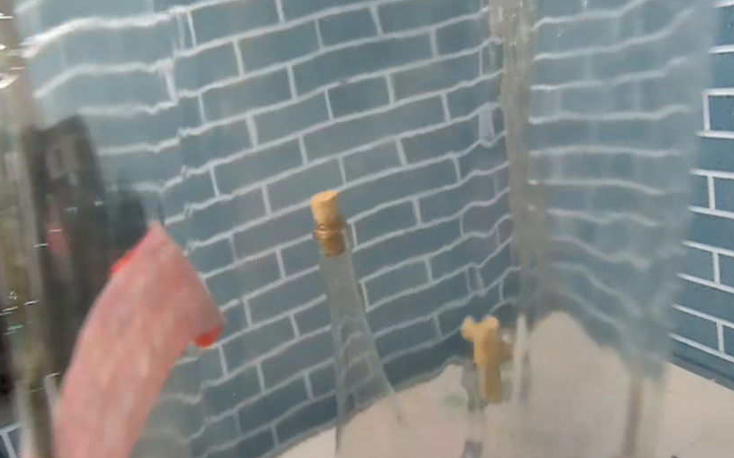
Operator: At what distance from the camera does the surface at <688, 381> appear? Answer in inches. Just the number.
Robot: 28.5
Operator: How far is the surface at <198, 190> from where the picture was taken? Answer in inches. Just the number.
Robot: 5.8
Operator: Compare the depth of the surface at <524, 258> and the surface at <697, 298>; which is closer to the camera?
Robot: surface at <524, 258>
